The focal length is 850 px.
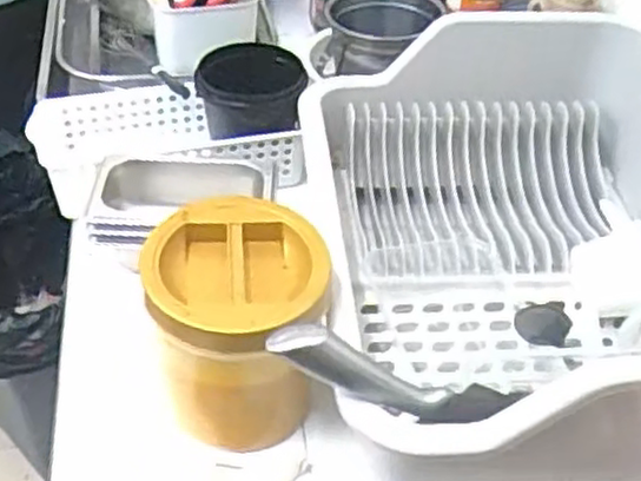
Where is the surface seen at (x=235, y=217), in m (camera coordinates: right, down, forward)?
(-0.067, -0.018, 0.666)

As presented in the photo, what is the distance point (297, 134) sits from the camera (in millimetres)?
882

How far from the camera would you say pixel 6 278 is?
1.482m

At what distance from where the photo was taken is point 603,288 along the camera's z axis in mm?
749

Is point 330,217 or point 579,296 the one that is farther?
point 330,217

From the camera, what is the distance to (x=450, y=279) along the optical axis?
2.577 ft

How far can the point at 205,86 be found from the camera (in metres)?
0.878

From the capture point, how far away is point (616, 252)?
0.741 meters

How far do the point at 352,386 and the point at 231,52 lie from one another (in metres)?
0.474

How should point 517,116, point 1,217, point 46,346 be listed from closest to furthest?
point 517,116, point 46,346, point 1,217

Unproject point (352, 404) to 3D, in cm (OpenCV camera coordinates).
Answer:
(2.2, 11.1, 58.3)

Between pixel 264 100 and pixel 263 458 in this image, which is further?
pixel 264 100

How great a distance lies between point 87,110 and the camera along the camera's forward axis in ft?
3.015

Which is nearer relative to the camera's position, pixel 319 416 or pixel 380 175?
pixel 319 416

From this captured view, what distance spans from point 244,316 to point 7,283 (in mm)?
1019

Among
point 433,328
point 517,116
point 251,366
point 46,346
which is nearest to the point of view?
point 251,366

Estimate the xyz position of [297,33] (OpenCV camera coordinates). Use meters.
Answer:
(-0.031, -0.278, 1.127)

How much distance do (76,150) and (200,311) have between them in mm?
418

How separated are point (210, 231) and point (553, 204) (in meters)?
0.419

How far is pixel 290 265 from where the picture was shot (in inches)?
25.75

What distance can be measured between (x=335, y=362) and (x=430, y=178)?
383 mm

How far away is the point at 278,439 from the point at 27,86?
847mm

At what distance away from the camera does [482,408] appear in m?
0.576
